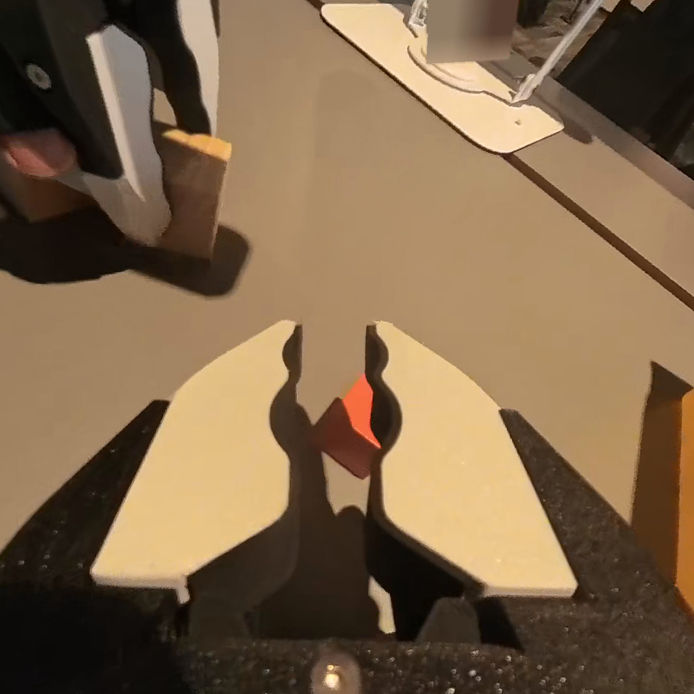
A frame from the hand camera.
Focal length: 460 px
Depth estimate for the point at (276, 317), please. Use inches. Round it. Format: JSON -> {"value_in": 8}
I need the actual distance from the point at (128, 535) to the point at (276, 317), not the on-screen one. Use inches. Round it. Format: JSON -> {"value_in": 6}
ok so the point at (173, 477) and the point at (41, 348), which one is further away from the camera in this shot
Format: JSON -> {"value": "point at (41, 348)"}
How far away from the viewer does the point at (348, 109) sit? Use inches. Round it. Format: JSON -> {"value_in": 14}
